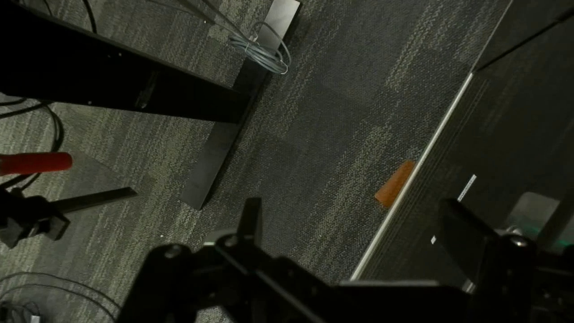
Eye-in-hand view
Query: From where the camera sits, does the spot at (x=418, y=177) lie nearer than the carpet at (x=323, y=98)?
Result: Yep
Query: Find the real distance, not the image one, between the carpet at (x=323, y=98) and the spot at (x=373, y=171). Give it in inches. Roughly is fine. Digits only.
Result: 9
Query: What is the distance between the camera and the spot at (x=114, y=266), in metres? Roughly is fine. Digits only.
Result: 1.07
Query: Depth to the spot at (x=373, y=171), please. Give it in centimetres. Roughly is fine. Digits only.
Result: 86
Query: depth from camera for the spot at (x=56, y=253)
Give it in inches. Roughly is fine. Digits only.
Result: 44
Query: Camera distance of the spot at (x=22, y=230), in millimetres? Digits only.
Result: 264
